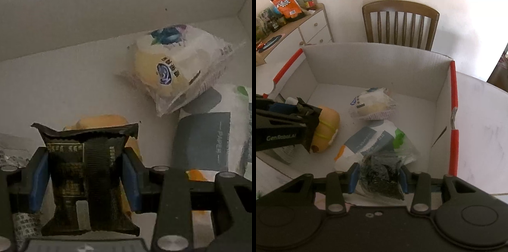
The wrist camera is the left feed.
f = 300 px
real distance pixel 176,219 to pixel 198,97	16.0 centimetres
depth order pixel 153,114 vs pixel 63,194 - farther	pixel 153,114
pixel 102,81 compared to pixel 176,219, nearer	pixel 176,219
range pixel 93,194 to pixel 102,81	13.7 centimetres
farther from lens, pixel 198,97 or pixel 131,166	pixel 198,97
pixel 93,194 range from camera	13.6 centimetres
